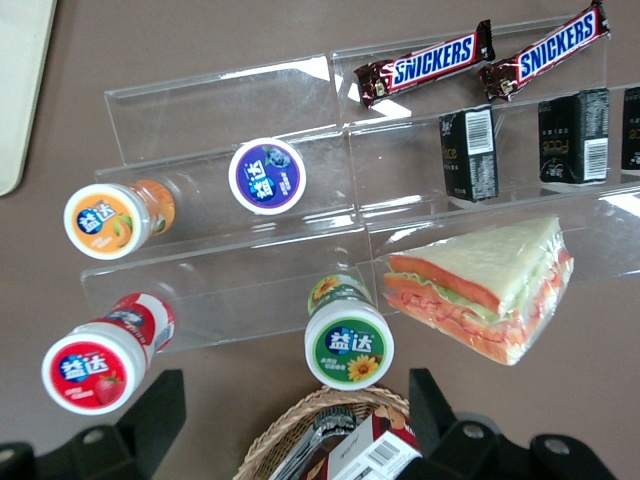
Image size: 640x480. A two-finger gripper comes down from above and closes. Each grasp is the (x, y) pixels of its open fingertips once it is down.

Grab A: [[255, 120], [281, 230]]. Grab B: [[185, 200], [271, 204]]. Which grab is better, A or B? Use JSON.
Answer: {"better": "A", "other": "finger_hits_object"}

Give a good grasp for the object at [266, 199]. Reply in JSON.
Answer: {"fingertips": [[255, 128], [286, 221]]}

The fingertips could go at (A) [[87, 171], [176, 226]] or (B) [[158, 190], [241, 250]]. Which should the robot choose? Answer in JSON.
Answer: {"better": "A", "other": "finger_hits_object"}

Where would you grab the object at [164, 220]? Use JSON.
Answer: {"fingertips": [[111, 175], [135, 258]]}

